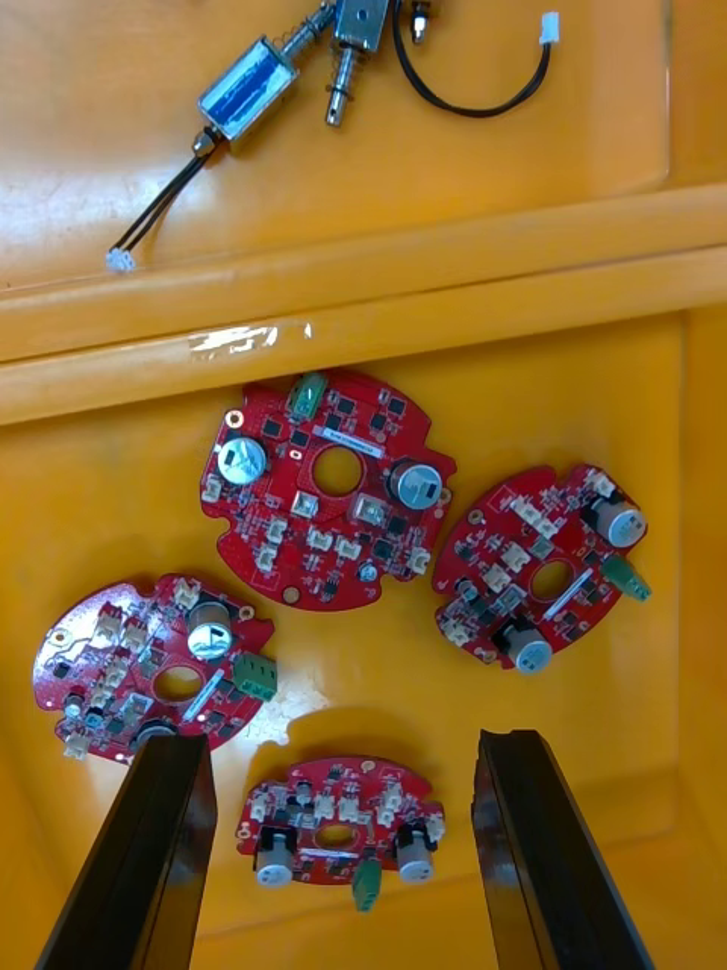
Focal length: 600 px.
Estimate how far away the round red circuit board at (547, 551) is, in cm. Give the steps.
Real size ≈ 8.7 cm
Edge pixels: (456, 643), (614, 485)
Size in the image = √((614 - 456)² + (643 - 485)²) = 223 px
Depth = focal length · real size / size in the image = 600 · 8.7 / 223 = 23.4 cm
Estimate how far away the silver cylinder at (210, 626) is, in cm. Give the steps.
Real size ≈ 2.1 cm
Edge pixels: (210, 602), (210, 660)
Size in the image = 660 - 602 = 58 px
Depth = focal length · real size / size in the image = 600 · 2.1 / 58 = 21.7 cm
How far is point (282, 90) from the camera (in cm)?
18.1
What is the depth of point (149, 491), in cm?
22.3
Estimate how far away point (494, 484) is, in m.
0.238
